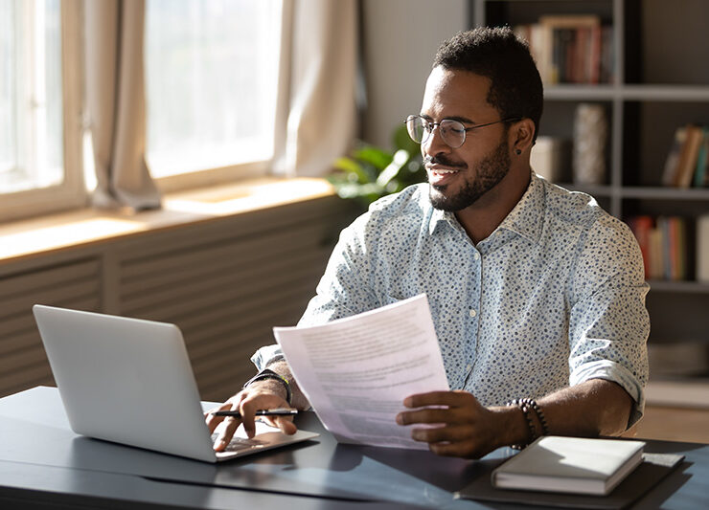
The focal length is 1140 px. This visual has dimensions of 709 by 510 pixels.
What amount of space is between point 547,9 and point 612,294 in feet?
9.64

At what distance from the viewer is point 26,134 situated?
11.9ft

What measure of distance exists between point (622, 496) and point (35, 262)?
81.4 inches

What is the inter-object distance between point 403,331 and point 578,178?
314 centimetres

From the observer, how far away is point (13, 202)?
11.6 ft

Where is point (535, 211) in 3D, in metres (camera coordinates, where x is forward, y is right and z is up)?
(2.15, 0.34, 0.08)

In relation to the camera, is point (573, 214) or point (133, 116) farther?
point (133, 116)

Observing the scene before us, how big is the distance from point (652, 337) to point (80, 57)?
257cm

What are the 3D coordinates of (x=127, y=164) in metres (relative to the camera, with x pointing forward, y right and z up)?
(3.73, -0.74, 0.30)

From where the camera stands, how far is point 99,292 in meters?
3.39

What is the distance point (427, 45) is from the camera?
486 centimetres

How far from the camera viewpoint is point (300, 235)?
4.33m

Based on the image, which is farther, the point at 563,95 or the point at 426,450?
the point at 563,95

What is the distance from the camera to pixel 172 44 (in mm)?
4281

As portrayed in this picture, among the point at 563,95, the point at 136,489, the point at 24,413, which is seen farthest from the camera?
the point at 563,95

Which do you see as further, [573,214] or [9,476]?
[573,214]

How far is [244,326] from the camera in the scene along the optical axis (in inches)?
160

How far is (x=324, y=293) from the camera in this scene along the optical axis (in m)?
2.20

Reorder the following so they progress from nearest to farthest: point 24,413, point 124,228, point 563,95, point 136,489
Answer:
point 136,489, point 24,413, point 124,228, point 563,95

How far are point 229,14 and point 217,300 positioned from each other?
4.43ft

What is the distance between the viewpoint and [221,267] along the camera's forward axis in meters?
3.89

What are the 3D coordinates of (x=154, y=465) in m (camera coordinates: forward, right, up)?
(1.62, -0.29, -0.30)

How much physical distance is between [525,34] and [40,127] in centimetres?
195
